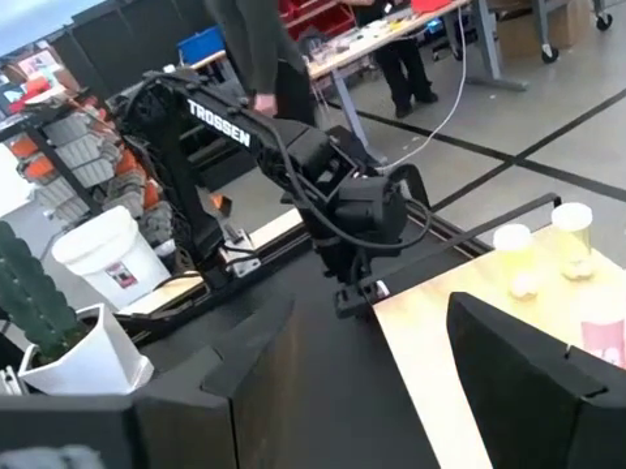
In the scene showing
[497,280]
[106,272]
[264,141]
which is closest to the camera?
[497,280]

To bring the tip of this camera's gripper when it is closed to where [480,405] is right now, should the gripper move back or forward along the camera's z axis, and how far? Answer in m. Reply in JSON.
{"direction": "back", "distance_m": 0.022}

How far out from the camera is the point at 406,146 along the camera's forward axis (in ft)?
9.833

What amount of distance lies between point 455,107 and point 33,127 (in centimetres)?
274.8

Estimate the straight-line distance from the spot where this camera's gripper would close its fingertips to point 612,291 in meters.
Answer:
0.298

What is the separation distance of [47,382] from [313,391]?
0.380 meters

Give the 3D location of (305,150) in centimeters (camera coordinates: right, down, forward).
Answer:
(-0.7, -9.3, 47.0)

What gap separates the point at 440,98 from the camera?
3.421 metres

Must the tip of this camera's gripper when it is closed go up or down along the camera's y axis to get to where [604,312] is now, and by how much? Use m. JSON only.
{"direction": "down", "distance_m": 0.026}

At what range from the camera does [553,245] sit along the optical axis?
0.373 m

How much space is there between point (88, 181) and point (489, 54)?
9.445 feet

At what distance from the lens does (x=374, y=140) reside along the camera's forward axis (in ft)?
10.882

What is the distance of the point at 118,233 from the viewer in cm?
232.0

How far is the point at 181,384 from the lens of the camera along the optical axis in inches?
2.41

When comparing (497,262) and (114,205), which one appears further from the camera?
(114,205)

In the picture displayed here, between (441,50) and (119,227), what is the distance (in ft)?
11.760

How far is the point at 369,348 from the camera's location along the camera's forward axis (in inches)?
22.05

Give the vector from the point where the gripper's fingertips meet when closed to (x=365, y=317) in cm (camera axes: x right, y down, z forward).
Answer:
(6.2, 10.1, 50.2)

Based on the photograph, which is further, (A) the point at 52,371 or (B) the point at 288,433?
(A) the point at 52,371

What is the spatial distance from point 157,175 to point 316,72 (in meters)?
2.106

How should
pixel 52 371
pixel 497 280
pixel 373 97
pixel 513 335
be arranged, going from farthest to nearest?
pixel 373 97, pixel 52 371, pixel 497 280, pixel 513 335

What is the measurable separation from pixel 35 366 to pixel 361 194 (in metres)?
0.545

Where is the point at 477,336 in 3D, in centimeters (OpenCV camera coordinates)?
(3.5, 2.1, 8.6)

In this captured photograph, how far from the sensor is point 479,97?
3.131 meters

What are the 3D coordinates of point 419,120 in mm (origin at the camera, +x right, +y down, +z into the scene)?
(830, -886, 3248)

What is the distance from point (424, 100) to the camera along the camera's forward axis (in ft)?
11.463

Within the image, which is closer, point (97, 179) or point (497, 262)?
point (497, 262)
